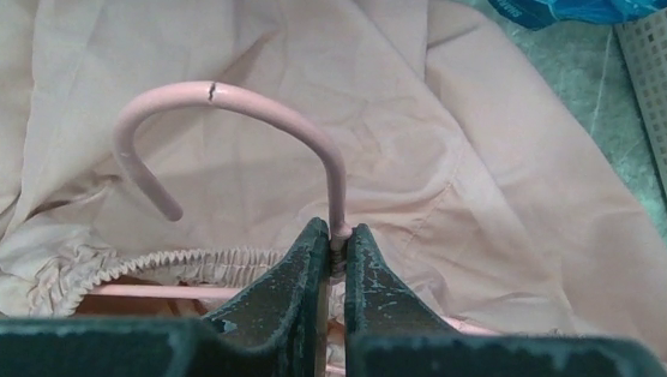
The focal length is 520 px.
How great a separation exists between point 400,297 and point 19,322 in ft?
0.208

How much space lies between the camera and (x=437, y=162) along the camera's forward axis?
13.51 inches

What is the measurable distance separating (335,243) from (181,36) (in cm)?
24.3

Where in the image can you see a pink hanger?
[216,94]

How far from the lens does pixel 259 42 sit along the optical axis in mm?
356

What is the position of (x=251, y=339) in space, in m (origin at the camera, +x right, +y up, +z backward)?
(-0.011, -0.020, -0.071)

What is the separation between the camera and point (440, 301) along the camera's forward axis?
0.321 m

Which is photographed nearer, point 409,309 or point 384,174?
point 409,309

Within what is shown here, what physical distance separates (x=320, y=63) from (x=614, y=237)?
0.769 feet

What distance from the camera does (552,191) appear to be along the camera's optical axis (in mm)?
358

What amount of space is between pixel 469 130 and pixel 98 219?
251 mm

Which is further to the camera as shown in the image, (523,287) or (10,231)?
(523,287)

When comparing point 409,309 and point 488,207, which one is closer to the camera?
point 409,309

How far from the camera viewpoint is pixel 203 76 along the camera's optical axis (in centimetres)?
33.1

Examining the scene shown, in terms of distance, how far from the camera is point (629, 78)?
0.461 m

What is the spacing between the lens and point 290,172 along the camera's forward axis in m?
0.364

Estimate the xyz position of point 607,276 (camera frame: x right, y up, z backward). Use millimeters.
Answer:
(183, -59, -335)

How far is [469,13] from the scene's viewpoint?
1.251 feet
